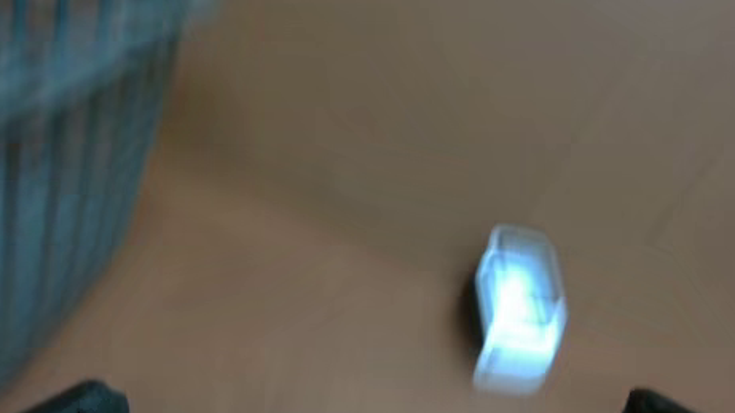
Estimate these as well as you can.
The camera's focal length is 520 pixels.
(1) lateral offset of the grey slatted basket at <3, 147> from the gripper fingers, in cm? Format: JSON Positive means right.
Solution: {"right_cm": -15.2}
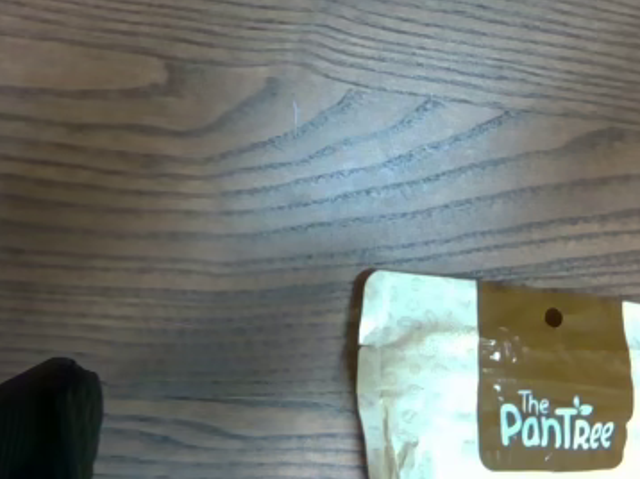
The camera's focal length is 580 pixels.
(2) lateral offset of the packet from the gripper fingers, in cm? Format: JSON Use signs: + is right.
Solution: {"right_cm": 5.1}
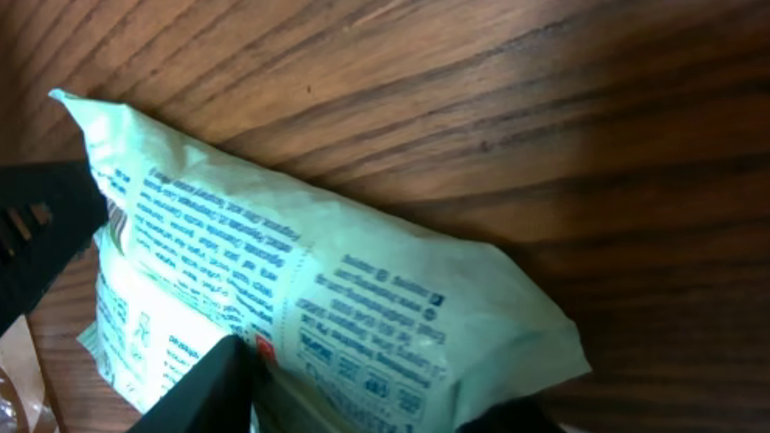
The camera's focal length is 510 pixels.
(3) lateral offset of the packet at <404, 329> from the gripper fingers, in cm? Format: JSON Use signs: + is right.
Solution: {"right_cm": 0.7}
